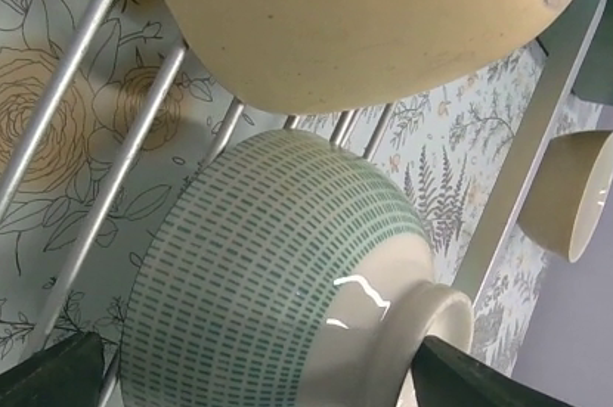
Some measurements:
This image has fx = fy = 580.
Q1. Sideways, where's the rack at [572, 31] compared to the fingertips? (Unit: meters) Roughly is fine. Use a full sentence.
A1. Relative to the jaws, the side-to-side position of the rack at [572, 31] is 0.11 m to the right.

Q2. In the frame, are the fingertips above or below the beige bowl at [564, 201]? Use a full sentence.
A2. In the frame, the fingertips are below the beige bowl at [564, 201].

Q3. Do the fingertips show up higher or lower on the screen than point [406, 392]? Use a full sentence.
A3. The fingertips are higher in the image.

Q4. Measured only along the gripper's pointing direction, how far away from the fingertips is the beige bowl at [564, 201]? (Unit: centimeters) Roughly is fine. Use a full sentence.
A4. Looking down the gripper's axis, the fingertips are behind the beige bowl at [564, 201] by 26 cm.

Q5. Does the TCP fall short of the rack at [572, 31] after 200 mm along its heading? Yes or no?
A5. No.

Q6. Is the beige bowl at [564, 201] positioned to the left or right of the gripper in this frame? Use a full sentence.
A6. With respect to the fingers, the beige bowl at [564, 201] is located on the right.

